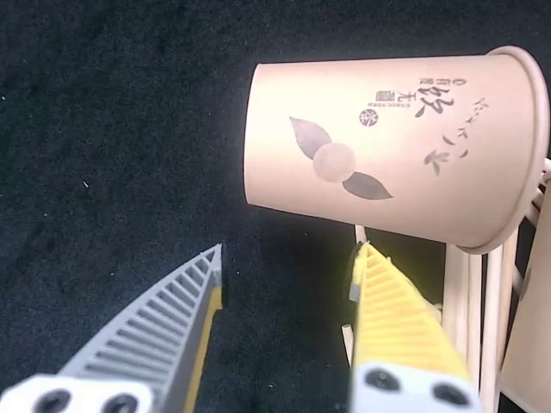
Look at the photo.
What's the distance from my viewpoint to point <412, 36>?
About 18.6 cm.
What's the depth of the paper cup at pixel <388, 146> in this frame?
About 11.6 cm.
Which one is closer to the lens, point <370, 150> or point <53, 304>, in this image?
Point <370, 150>.
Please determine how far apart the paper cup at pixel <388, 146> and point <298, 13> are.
About 10.3 cm.
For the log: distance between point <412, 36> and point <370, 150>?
About 10.1 cm.
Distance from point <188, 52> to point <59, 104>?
About 6.3 cm.
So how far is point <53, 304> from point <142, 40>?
About 12.6 cm.
